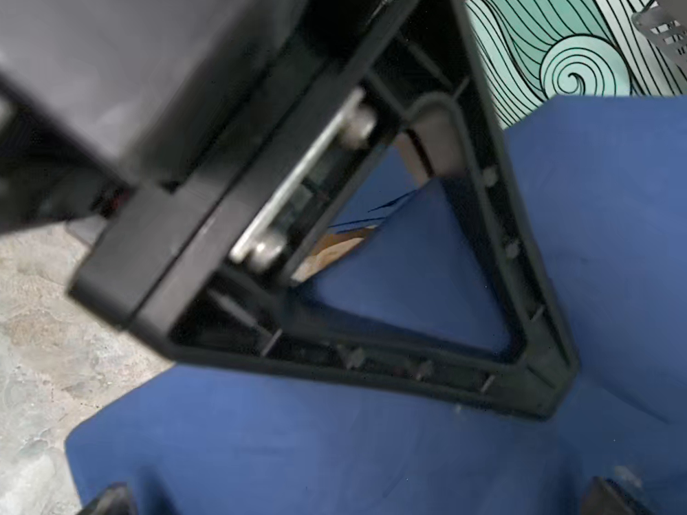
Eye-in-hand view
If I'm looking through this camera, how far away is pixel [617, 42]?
57cm.

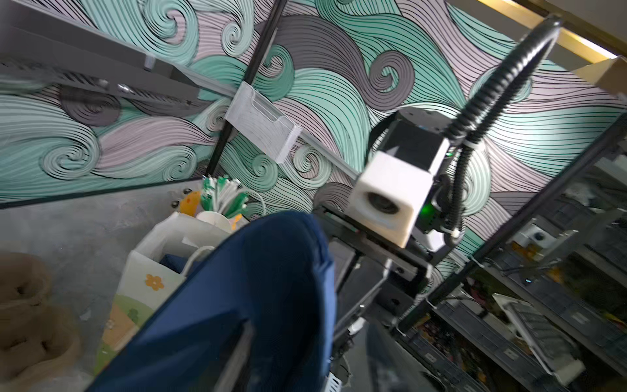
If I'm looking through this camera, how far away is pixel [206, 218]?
56cm.

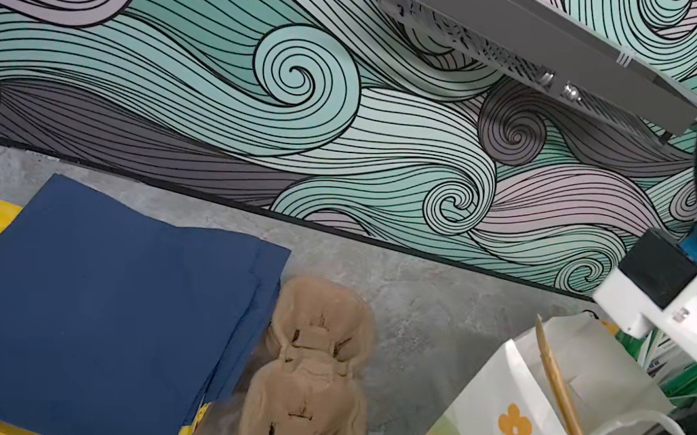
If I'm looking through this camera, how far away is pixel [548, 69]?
46cm.

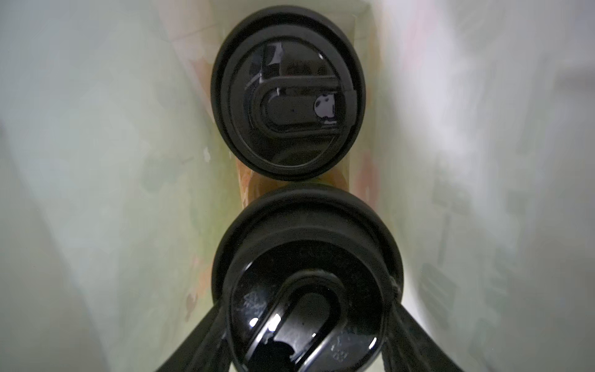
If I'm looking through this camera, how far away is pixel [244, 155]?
11cm.

